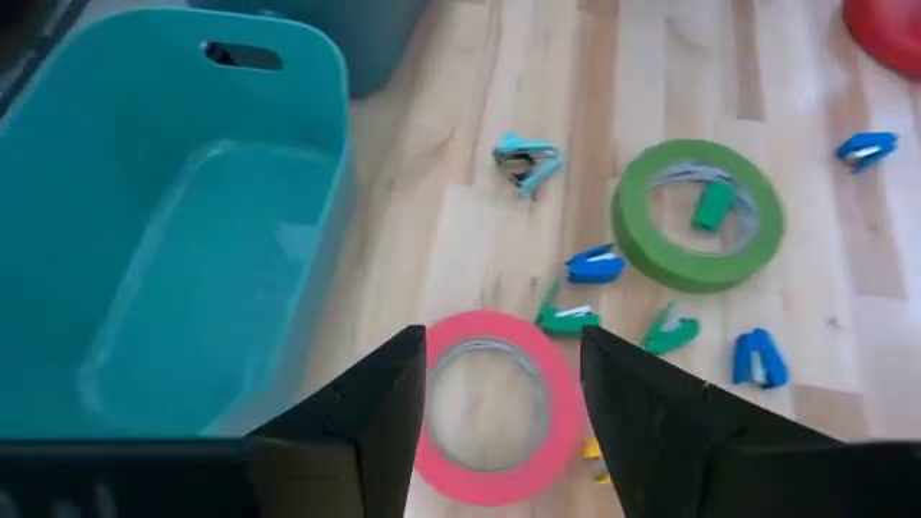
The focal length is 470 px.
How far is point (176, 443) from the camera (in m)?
0.04
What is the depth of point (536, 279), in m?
0.35
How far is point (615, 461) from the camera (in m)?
0.09
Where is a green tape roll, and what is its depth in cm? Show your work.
Location: (701, 272)
Endpoints: (613, 215), (782, 215)
Size in the image = 782 - 613 = 169 px
Physical size ≈ 12.2 cm
Distance = focal length × physical size / size in the image = 470 × 12.2 / 169 = 33.9 cm
